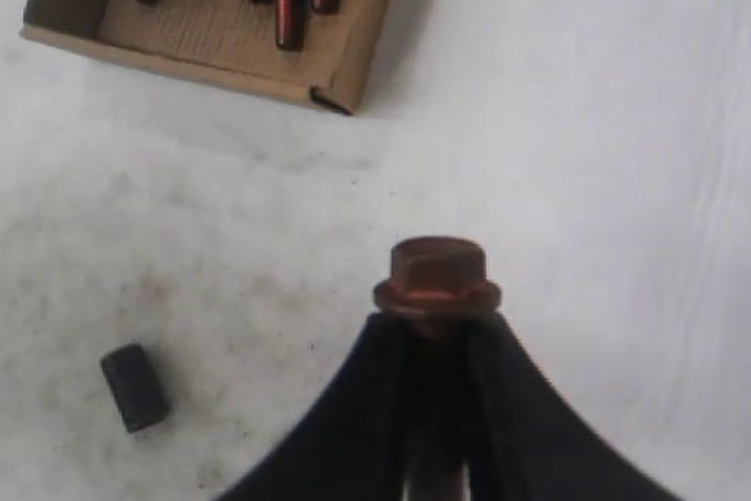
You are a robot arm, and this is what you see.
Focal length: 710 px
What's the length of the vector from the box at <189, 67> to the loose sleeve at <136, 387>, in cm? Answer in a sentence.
The Euclidean distance from the box at <189, 67> to the loose sleeve at <136, 387> measures 13.7 centimeters.
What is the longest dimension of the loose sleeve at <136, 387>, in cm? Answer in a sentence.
Physically, the loose sleeve at <136, 387> is about 3.5 centimeters in length.
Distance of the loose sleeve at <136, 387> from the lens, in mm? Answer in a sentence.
The depth of the loose sleeve at <136, 387> is 305 millimeters.
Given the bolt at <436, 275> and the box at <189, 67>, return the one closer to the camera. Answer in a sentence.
Of the bolt at <436, 275> and the box at <189, 67>, the camera is closer to the bolt.
